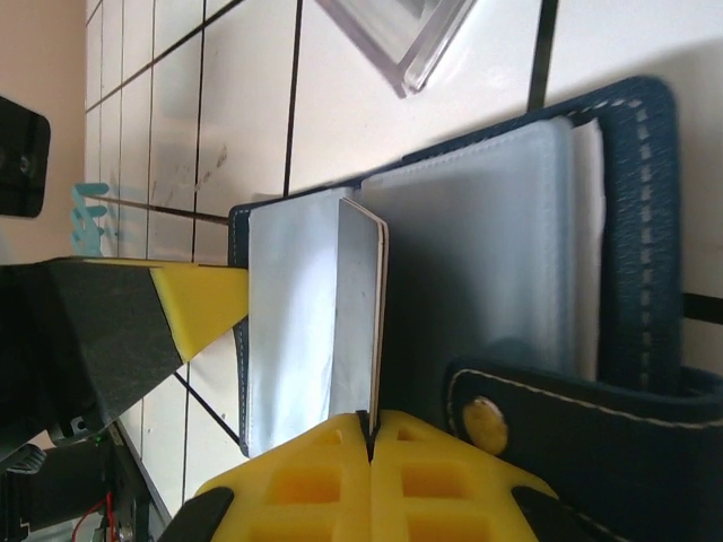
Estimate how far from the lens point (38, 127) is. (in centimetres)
17.8
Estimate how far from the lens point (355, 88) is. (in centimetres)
13.6
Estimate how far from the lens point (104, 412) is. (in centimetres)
15.6
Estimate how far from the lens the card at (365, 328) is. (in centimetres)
8.6
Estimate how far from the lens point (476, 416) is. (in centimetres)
7.3
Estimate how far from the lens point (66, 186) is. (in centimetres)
59.0
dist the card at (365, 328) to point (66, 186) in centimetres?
65.3
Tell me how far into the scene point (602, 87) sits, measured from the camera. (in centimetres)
7.7
